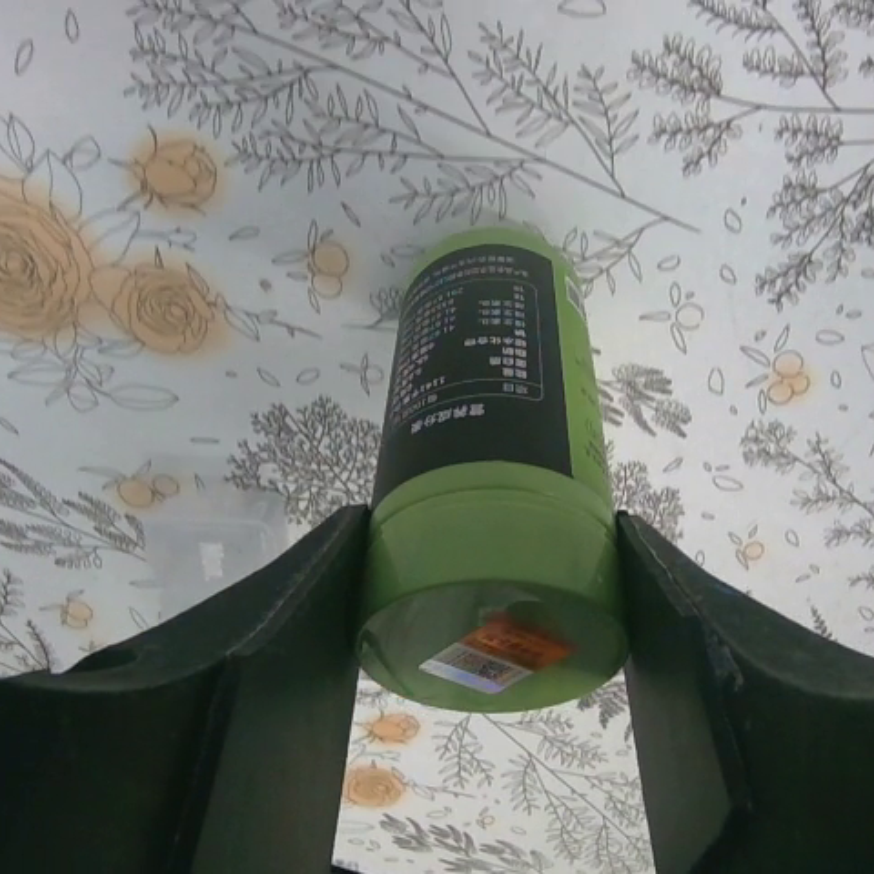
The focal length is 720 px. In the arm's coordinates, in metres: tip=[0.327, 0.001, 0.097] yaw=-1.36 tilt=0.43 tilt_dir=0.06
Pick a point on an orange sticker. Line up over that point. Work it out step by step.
Orange sticker: pixel (521, 645)
Where the gripper would land: (494, 529)
Offset right in the picture ≈ 0.003 m
Offset up in the picture ≈ -0.004 m
Picture right, in the arm's axes = (cos(yaw), sin(yaw)) = (cos(-1.36), sin(-1.36)) = (0.209, -0.978)
Picture up, in the arm's axes = (-sin(yaw), cos(yaw)) = (0.978, 0.209)
Move = offset right * picture right + offset up * picture up = 0.003 * (0.209, -0.978) + (-0.004) * (0.978, 0.209) = (-0.003, -0.004) m
New position = tip + move = (0.327, 0.001) + (-0.003, -0.004) = (0.324, -0.003) m
Length of the move = sqrt((-0.003)^2 + (-0.004)^2) = 0.005 m
Already lined up (within 0.02 m)? 0.005 < 0.02, so yes
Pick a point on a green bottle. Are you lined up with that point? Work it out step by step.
Green bottle: pixel (492, 596)
Where the gripper would land: (494, 529)
Offset right in the picture ≈ -0.002 m
Offset up in the picture ≈ 0.010 m, after correcting for the viewing angle (in raw pixels, the point is below the landing spot)
Picture right, in the arm's axes = (cos(yaw), sin(yaw)) = (cos(-1.36), sin(-1.36)) = (0.209, -0.978)
Picture up, in the arm's axes = (-sin(yaw), cos(yaw)) = (0.978, 0.209)
Move = offset right * picture right + offset up * picture up = -0.002 * (0.209, -0.978) + 0.010 * (0.978, 0.209) = (0.009, 0.004) m
New position = tip + move = (0.327, 0.001) + (0.009, 0.004) = (0.336, 0.005) m
Length of the move = sqrt(0.009^2 + 0.004^2) = 0.010 m
Lined up (within 0.02 m)? 0.010 < 0.02, so yes
